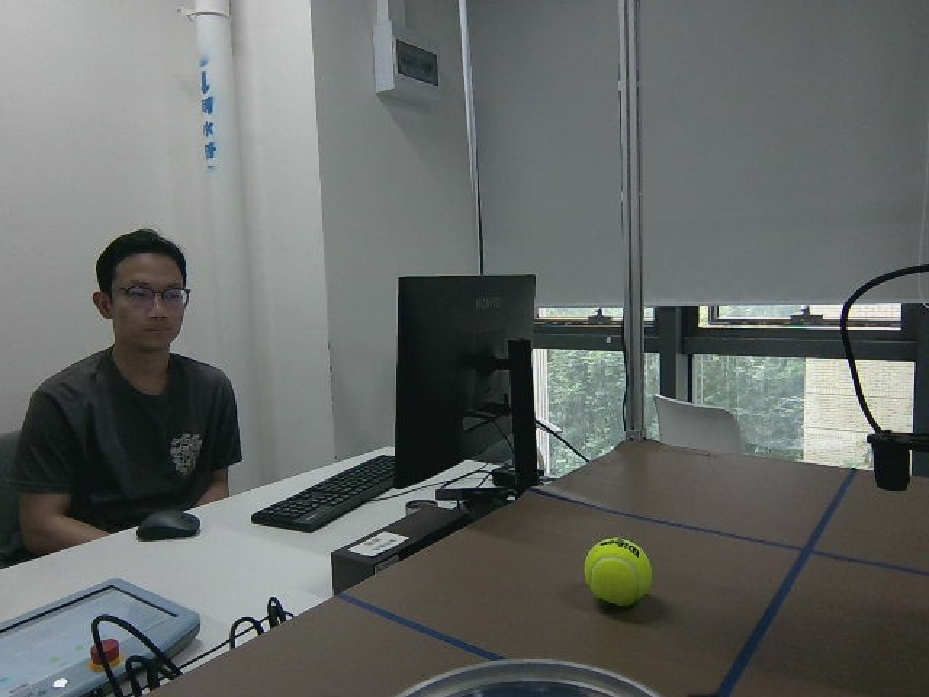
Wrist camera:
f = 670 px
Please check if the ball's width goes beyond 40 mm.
Yes.
